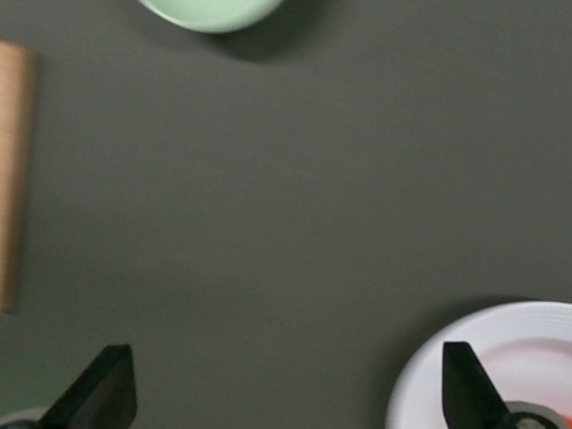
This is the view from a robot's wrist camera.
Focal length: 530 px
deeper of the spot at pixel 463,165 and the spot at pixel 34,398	The spot at pixel 34,398
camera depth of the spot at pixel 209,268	46 cm
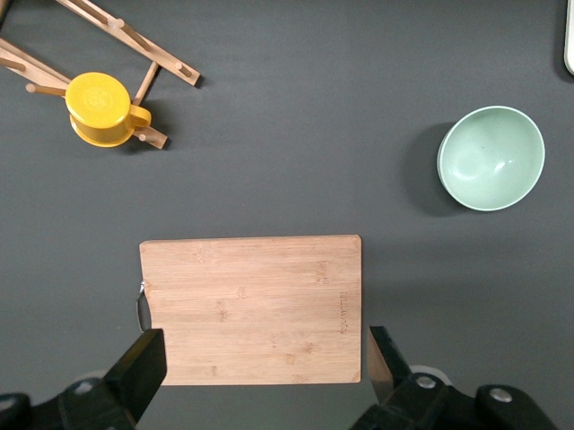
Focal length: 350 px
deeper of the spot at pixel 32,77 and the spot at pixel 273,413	The spot at pixel 273,413
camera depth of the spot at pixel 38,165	52 cm
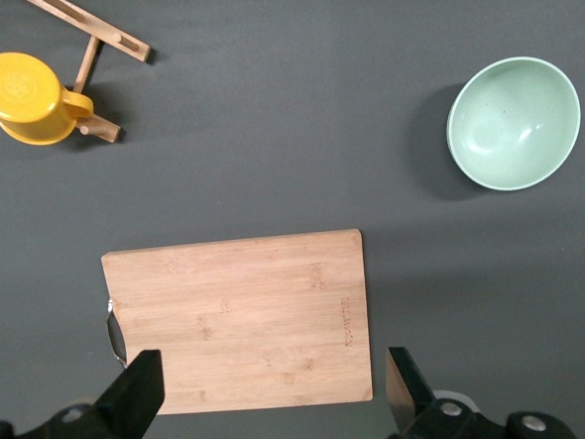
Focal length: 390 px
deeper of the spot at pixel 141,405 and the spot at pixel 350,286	The spot at pixel 350,286
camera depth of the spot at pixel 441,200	47 cm
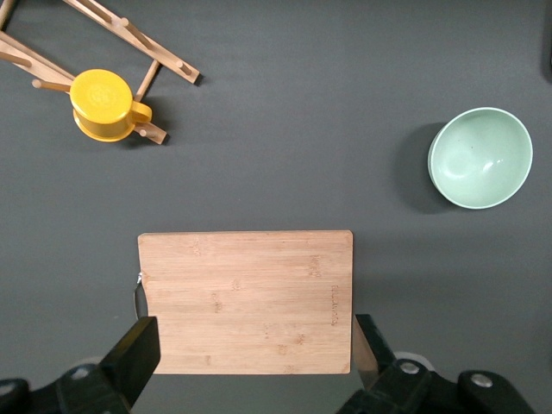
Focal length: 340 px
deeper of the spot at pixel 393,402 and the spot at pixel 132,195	The spot at pixel 132,195
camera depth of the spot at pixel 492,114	45 cm
